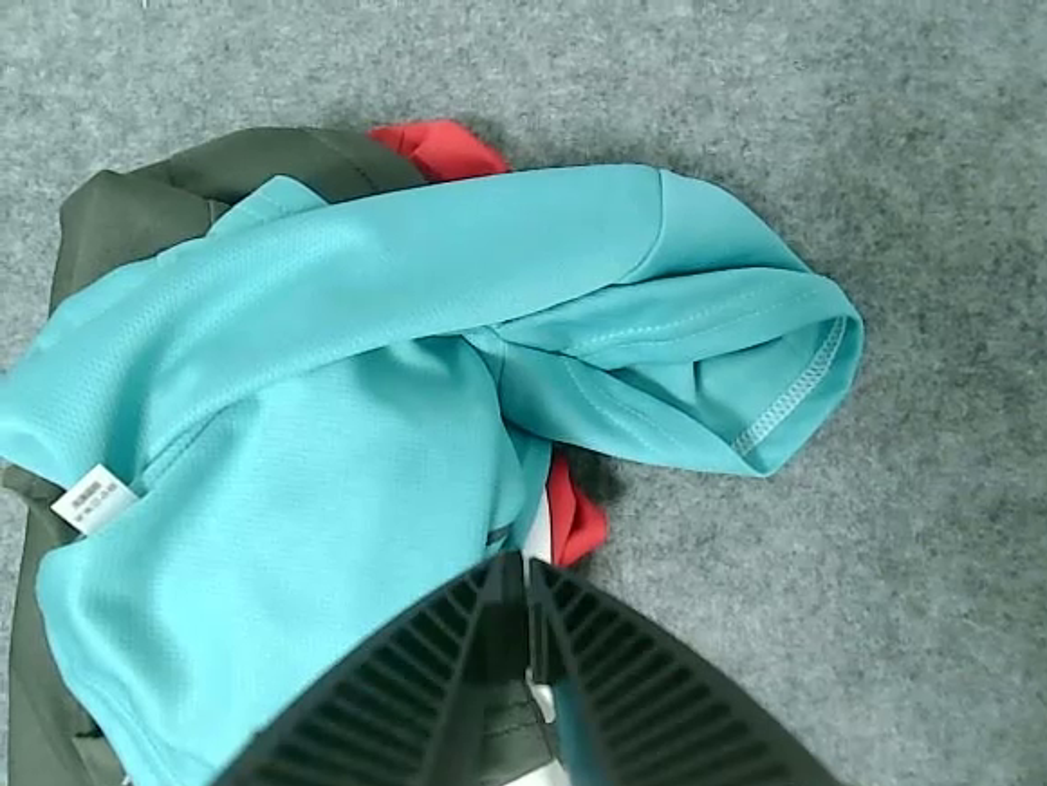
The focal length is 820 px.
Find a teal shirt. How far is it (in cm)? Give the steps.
Position in the image: (327, 362)
Edges: (42, 598), (740, 203)
Size in the image = sqrt((740 - 42)^2 + (598 - 203)^2) = 802 px
Actual size ≈ 20.2 cm
Distance from the camera = focal length * actual size / size in the image = 820 * 20.2 / 802 = 20.7 cm
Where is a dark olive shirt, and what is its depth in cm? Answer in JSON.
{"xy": [109, 217], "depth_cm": 21.7}
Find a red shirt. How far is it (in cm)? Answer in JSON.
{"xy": [435, 149], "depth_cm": 24.5}
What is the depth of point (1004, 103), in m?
0.248
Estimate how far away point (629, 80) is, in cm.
26.0
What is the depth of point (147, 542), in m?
0.186
